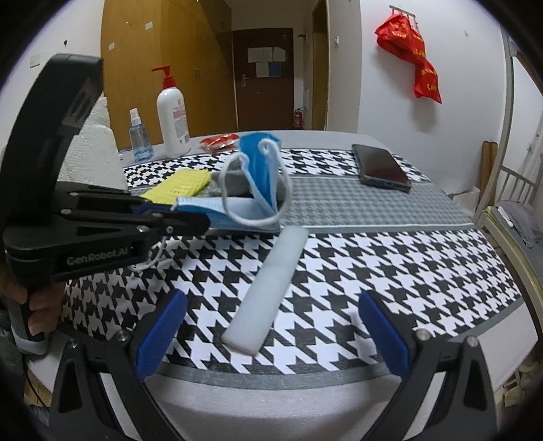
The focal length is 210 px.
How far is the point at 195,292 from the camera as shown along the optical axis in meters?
0.136

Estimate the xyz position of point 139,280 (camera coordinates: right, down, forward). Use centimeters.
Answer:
(-10.9, 4.1, 14.3)

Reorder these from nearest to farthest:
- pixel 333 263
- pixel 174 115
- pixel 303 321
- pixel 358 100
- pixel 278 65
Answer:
1. pixel 303 321
2. pixel 333 263
3. pixel 174 115
4. pixel 358 100
5. pixel 278 65

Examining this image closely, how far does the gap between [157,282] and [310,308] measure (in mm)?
116

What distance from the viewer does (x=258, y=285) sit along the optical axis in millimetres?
130

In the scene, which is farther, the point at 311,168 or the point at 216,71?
the point at 216,71

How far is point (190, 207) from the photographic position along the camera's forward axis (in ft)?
0.481

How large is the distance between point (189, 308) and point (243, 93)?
3.907 metres

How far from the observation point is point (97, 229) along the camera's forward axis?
0.077m

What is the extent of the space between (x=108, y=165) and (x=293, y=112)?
3.779 meters

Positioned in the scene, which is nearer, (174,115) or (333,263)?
(333,263)

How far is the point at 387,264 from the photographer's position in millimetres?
150

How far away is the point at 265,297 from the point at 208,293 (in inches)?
1.69

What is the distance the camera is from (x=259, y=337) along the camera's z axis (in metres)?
0.105

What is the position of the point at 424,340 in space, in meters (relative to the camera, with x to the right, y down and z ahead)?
(0.060, 0.043, 0.056)

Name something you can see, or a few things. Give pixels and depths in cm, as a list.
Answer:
- smartphone [380, 167]: 27.7 cm
- houndstooth tablecloth [390, 272]: 14.3 cm
- pump bottle [173, 115]: 31.7 cm
- white foam strip [268, 288]: 12.8 cm

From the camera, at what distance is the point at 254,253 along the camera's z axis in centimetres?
16.6

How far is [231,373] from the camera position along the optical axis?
93 millimetres
